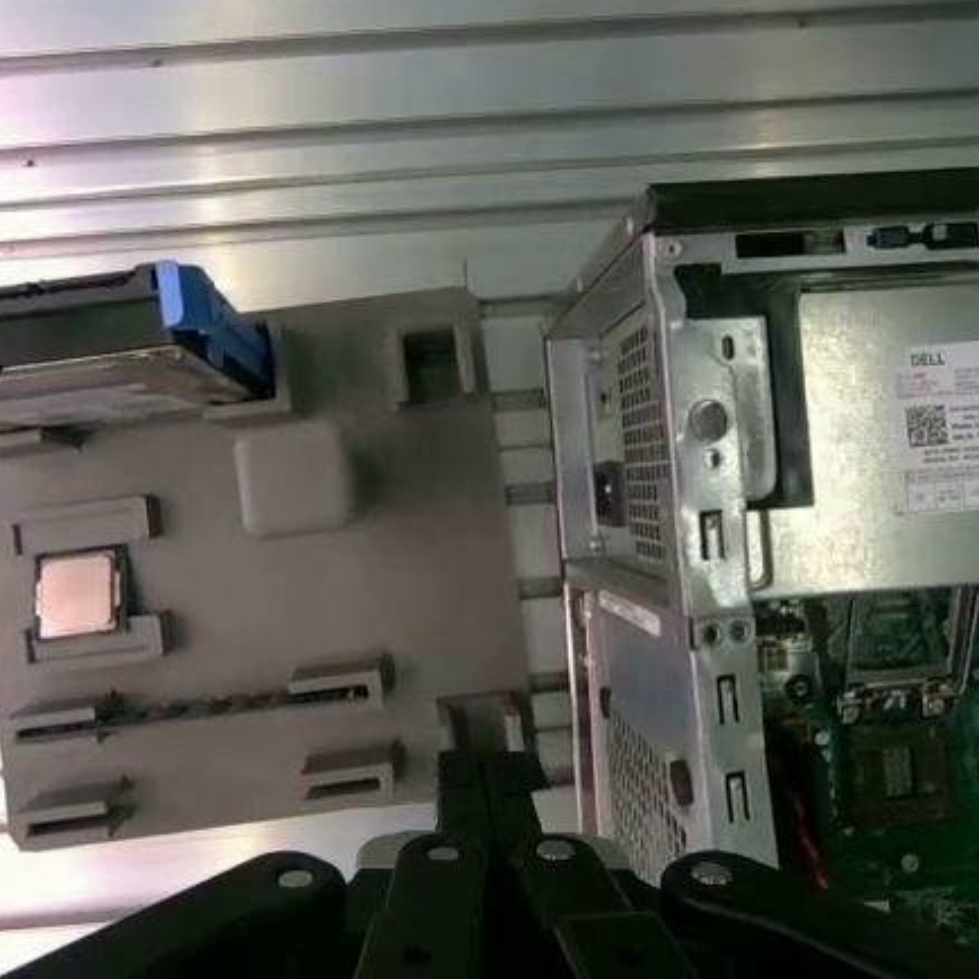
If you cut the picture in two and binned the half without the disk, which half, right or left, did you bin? Right
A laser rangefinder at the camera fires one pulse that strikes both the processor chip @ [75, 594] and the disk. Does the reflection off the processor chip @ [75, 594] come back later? Yes
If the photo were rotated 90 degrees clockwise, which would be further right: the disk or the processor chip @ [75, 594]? The disk
